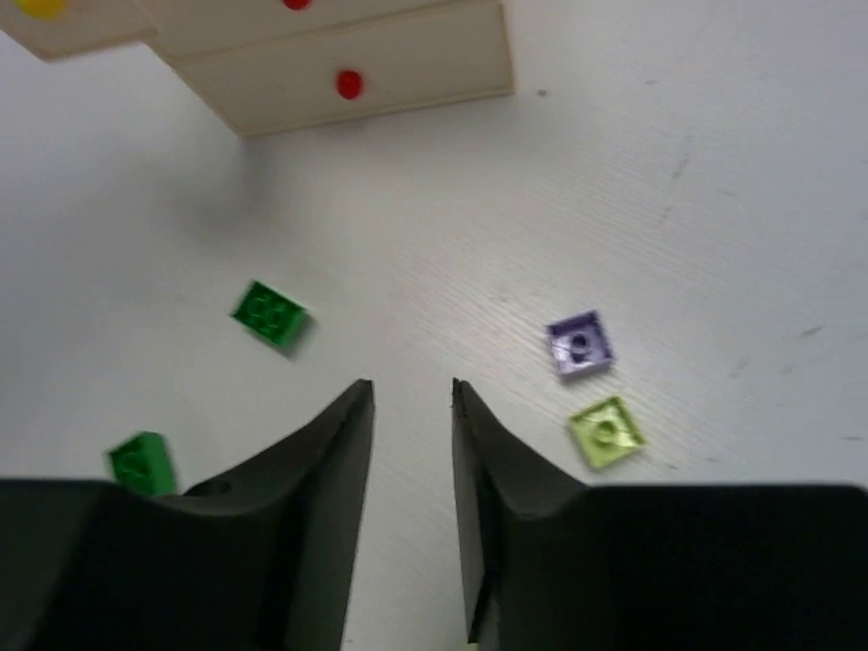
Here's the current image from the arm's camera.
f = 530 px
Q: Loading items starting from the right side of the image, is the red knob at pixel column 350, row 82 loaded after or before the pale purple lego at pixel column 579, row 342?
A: after
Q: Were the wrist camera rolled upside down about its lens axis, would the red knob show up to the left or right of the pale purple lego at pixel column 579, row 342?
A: right
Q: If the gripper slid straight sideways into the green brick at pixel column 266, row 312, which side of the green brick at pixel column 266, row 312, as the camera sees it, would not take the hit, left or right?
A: left
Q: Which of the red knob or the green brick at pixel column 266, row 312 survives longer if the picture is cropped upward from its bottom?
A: the red knob
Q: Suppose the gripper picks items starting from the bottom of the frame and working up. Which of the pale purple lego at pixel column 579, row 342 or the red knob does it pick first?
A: the pale purple lego
